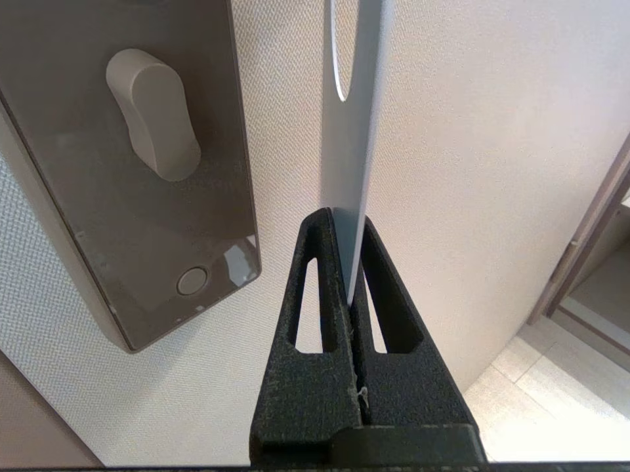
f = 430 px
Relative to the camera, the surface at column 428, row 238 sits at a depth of 42.8 centimetres.
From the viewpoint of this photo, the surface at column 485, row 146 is 41.0 centimetres away.
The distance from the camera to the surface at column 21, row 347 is 19.5 centimetres.
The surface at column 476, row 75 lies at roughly 33.9 centimetres from the camera.
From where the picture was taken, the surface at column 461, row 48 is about 30.7 centimetres away.
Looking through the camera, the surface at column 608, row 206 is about 90.2 centimetres away.
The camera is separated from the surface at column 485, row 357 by 97.5 centimetres.
